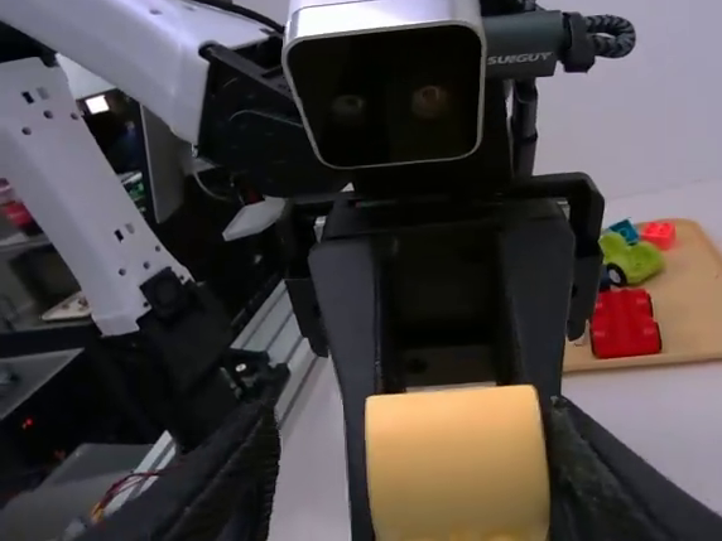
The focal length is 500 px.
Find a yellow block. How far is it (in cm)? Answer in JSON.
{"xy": [456, 455], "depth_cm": 8.5}
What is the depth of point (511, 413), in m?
0.09
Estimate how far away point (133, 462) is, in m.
0.53
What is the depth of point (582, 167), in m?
0.77
